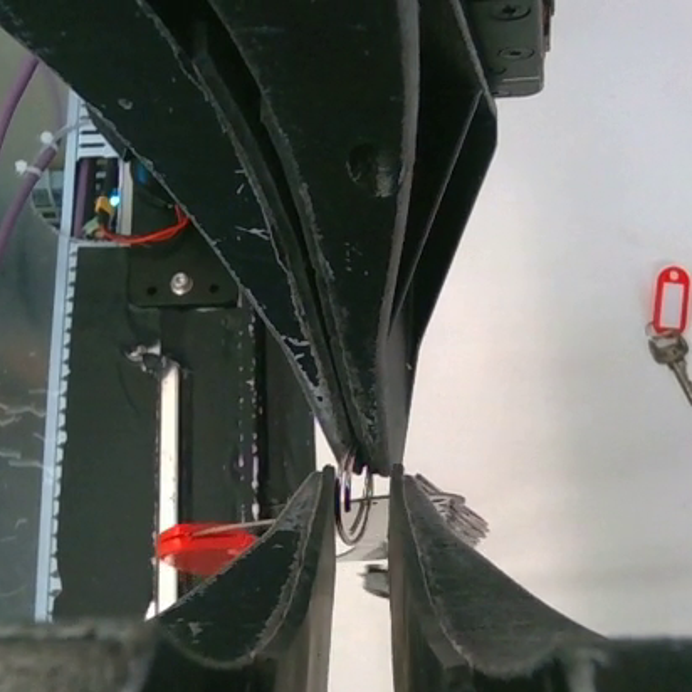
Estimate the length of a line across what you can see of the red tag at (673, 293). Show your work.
Physical size: about 4.5 cm
Edge pixels: (668, 330), (677, 267)
Size in the image = sqrt((677 - 668)^2 + (330 - 267)^2) = 64 px
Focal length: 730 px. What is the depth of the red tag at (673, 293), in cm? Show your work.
Depth = focal length * physical size / size in the image = 730 * 4.5 / 64 = 51.3 cm
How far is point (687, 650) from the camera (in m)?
0.033
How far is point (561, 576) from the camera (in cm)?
43.9
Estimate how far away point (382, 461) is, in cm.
15.4
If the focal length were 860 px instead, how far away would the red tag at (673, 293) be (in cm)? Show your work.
Depth = focal length * physical size / size in the image = 860 * 4.5 / 64 = 60.5 cm
